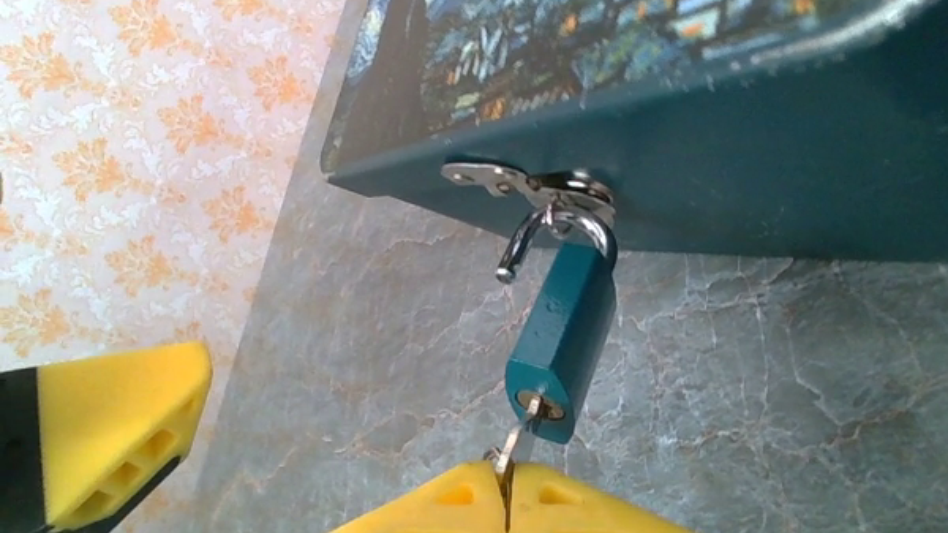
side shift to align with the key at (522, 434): right 0.1 centimeters
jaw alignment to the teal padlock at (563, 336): right 0.7 centimeters, up 2.1 centimeters
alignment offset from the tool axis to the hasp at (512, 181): left 0.0 centimeters, up 3.5 centimeters
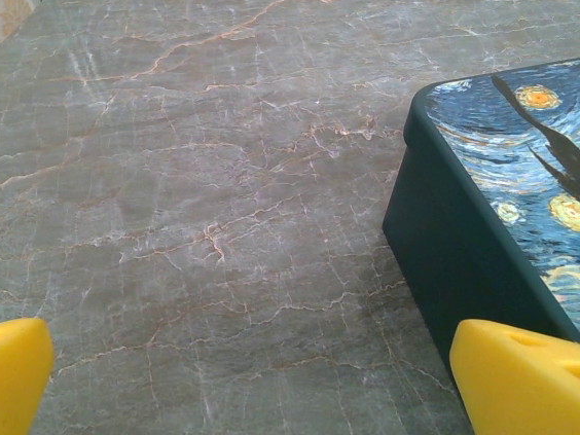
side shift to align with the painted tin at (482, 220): right 6.3 centimeters
